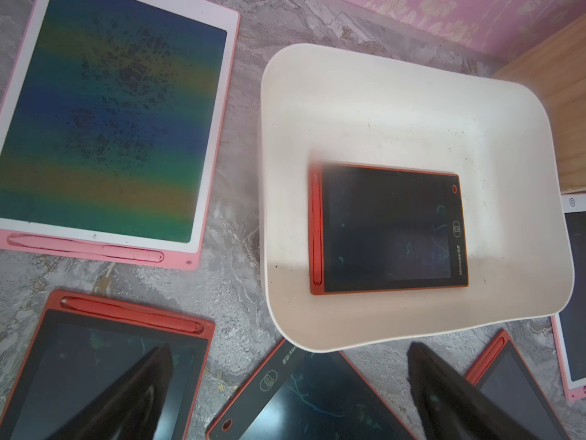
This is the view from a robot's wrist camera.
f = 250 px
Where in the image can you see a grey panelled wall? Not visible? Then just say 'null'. null
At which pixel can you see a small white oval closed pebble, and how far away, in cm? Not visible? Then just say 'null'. null
Tell me the distance between the camera and the spot at (310, 88). Round it. 28cm
